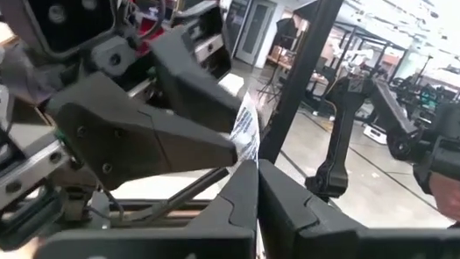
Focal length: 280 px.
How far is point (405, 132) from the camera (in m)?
0.528
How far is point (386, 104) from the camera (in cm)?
60.2
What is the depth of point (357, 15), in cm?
486.2
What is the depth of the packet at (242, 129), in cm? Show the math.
True span: about 1.1 cm
Edge pixels: (232, 129), (258, 129)
Span in pixels = 258 - 232 = 26 px
Distance from the camera = focal length * true span / span in pixels = 280 * 1.1 / 26 = 11.8 cm
